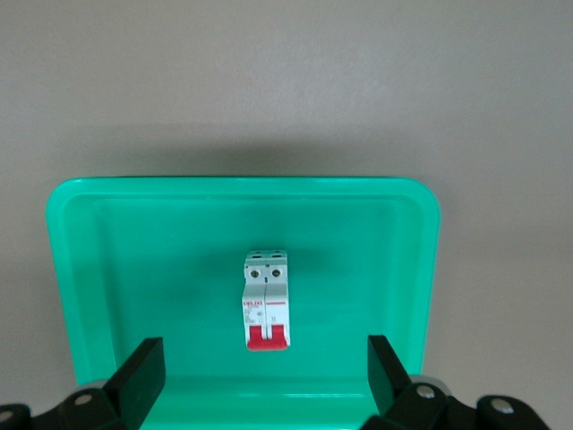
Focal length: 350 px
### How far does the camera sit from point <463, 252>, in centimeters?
Around 32.3 centimeters.

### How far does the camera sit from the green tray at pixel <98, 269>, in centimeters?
Around 32.8 centimeters.

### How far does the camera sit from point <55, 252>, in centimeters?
Around 29.8 centimeters.

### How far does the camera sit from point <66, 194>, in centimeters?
Around 28.6 centimeters.

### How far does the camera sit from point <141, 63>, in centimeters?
Around 28.2 centimeters.

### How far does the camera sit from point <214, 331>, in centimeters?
Around 34.8 centimeters.

